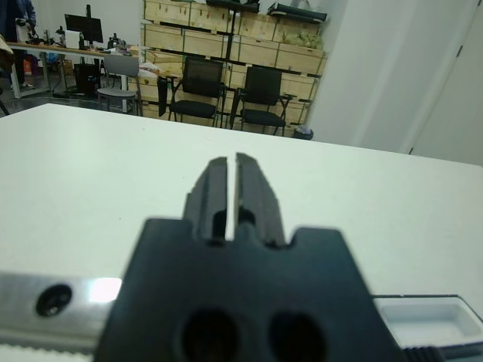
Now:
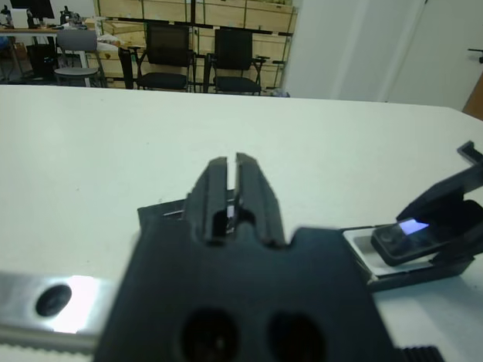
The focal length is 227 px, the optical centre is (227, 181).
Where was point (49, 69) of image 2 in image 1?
[92, 87]
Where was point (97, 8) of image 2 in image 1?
[143, 38]
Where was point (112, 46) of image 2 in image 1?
[152, 74]
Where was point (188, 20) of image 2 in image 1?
[223, 56]
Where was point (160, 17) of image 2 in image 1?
[198, 51]
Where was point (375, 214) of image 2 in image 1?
[402, 280]
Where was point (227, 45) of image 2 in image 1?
[257, 82]
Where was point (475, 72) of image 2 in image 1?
out of view
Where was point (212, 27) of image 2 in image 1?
[245, 64]
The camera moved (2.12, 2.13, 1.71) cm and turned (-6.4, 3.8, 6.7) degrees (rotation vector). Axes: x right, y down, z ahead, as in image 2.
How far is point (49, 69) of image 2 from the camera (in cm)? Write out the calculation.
Match in image 1: (92, 87)
Lens distortion: small
With the camera's turn undone = (92, 87) rotated by (6.4, -3.8, -6.7) degrees = (50, 70)
Shift in x = 50 − 49 = 1 px, too small to triangulate
Estimated depth ≈ 323.9 cm
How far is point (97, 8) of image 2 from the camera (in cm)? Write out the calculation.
Match in image 1: (143, 38)
Lens distortion: small
With the camera's turn undone = (143, 38) rotated by (6.4, -3.8, -6.7) degrees = (98, 8)
Shift in x = 98 − 97 = 1 px, too small to triangulate
Estimated depth ≈ 253.3 cm
